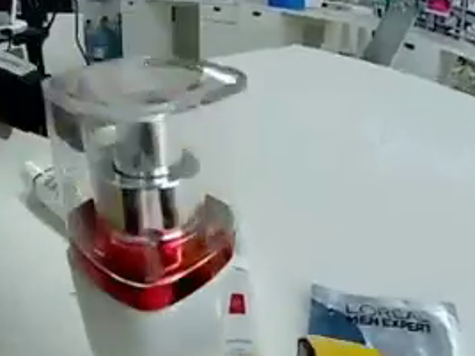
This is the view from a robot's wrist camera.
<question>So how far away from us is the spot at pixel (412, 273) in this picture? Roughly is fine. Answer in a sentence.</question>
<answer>It's about 265 mm away.</answer>
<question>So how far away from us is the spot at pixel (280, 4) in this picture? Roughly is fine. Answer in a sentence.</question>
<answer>It's about 2592 mm away.</answer>
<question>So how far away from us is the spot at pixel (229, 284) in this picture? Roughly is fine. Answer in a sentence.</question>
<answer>It's about 206 mm away.</answer>
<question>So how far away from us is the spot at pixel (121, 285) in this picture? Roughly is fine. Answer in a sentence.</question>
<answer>It's about 79 mm away.</answer>
